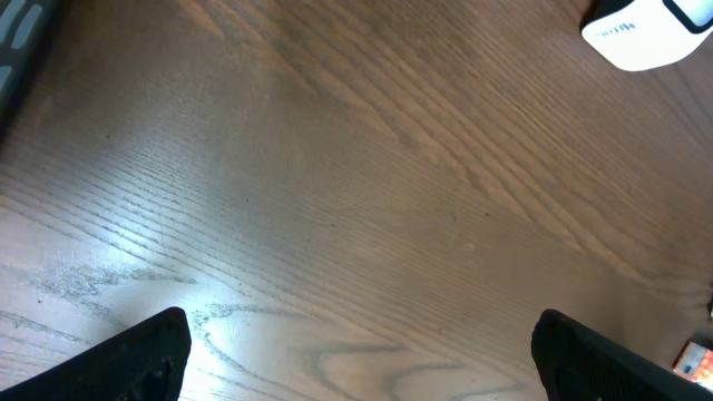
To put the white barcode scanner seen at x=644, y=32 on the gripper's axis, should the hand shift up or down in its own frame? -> For pointing at the white barcode scanner seen at x=644, y=32, the required vertical shift in the gripper frame is up.
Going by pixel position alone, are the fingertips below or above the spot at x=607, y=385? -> In the picture, the fingertips are above the spot at x=607, y=385.
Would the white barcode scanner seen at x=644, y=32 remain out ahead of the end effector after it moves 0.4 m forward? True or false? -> False.
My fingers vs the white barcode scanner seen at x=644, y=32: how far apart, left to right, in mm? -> For the white barcode scanner seen at x=644, y=32: 255 mm right.
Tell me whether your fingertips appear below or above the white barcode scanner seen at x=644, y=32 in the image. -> In the image, the fingertips are below the white barcode scanner seen at x=644, y=32.
